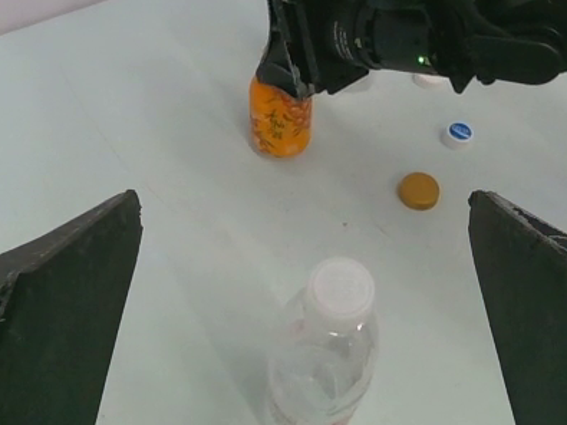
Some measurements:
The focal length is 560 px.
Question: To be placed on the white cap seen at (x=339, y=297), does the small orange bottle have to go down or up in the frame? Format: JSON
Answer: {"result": "down"}

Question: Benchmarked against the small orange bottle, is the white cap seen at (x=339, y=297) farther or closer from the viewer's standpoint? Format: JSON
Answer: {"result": "closer"}

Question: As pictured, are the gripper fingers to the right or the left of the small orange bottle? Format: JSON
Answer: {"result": "right"}

